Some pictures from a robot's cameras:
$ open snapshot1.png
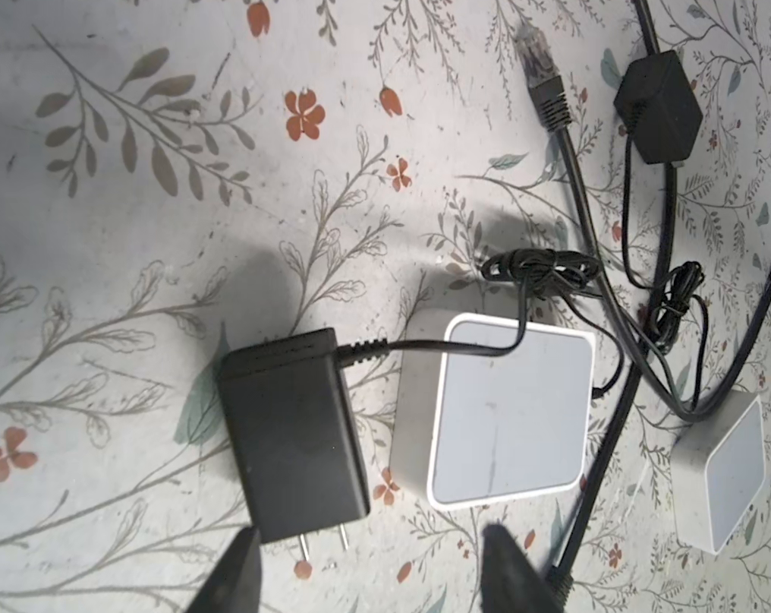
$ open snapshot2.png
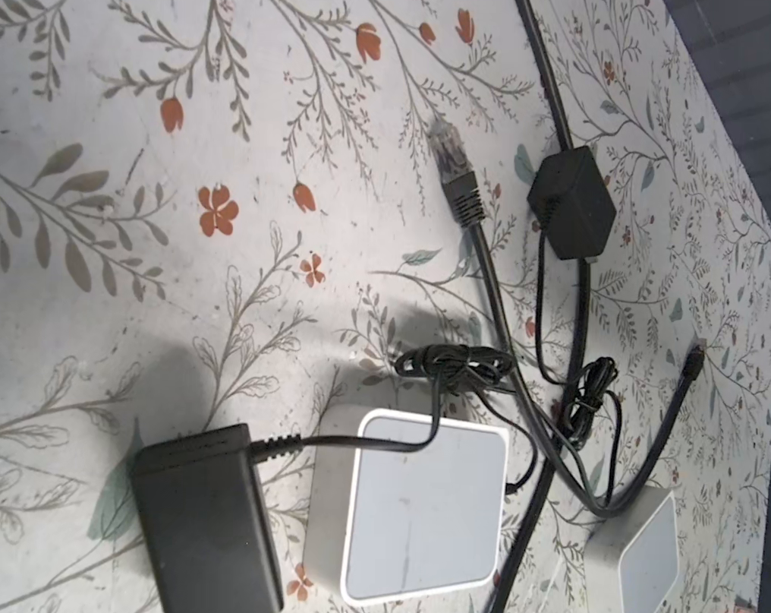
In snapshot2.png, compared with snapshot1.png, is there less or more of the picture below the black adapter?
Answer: less
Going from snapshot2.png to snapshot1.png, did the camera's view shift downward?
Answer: yes
